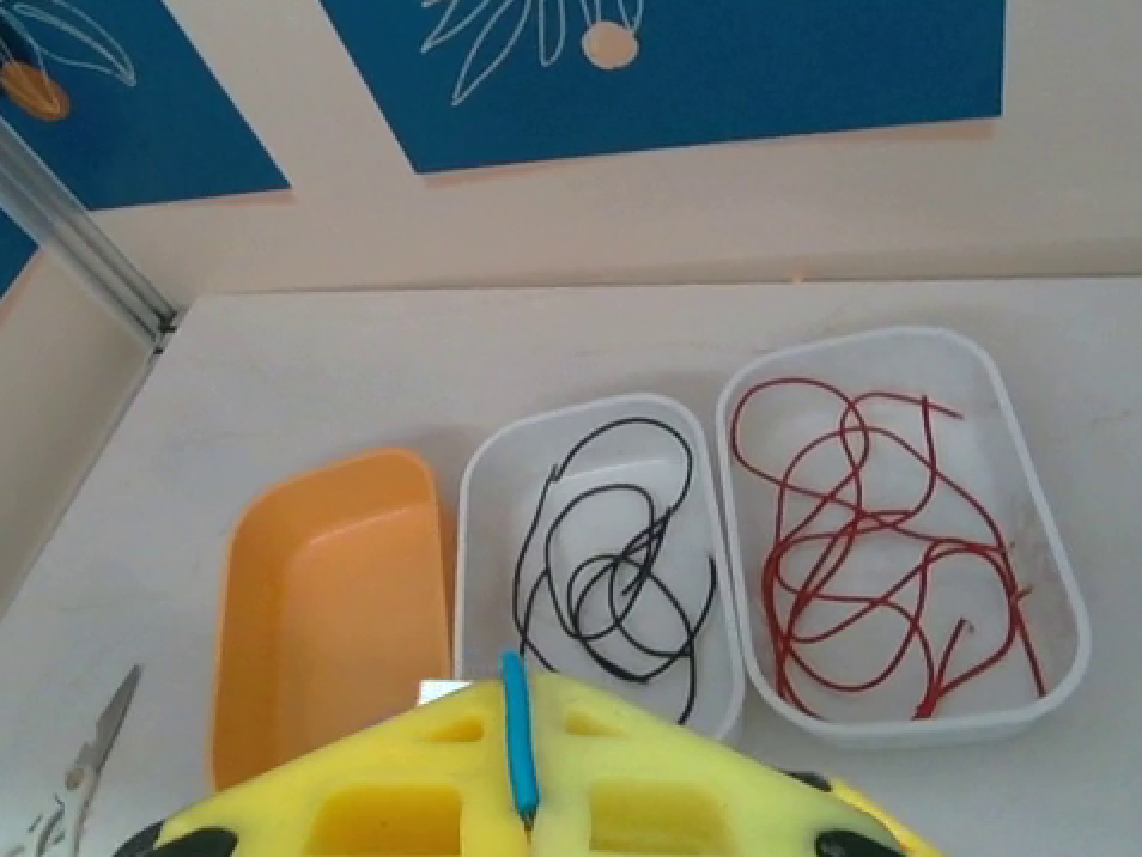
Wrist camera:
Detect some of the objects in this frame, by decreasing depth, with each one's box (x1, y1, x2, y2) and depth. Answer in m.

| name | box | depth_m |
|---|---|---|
| orange plastic tray | [211, 450, 450, 790] | 0.673 |
| white plastic tray | [455, 393, 745, 740] | 0.651 |
| black wire | [510, 417, 718, 723] | 0.607 |
| red wire | [730, 378, 1046, 718] | 0.580 |
| white plastic tray | [716, 326, 1089, 747] | 0.566 |

